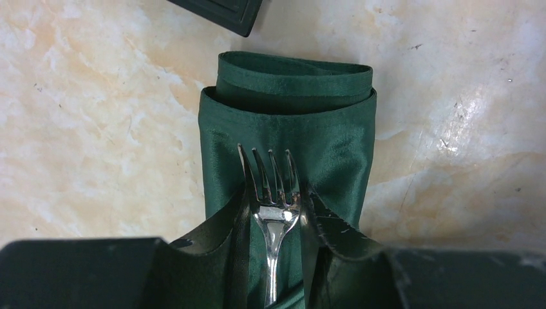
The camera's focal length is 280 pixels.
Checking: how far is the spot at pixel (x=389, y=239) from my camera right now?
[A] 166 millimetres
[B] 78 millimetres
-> [A] 166 millimetres
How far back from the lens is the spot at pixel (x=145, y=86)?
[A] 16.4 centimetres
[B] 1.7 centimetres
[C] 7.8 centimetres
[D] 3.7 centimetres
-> [A] 16.4 centimetres
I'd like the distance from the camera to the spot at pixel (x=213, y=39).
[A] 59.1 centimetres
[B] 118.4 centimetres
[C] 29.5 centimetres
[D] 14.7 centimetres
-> [D] 14.7 centimetres
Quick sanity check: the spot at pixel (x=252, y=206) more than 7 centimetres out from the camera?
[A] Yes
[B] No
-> [A] Yes
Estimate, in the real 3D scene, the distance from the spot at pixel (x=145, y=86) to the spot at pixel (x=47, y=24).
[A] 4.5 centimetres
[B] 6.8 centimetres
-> [B] 6.8 centimetres
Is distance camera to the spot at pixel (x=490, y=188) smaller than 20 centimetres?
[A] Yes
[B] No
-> [A] Yes
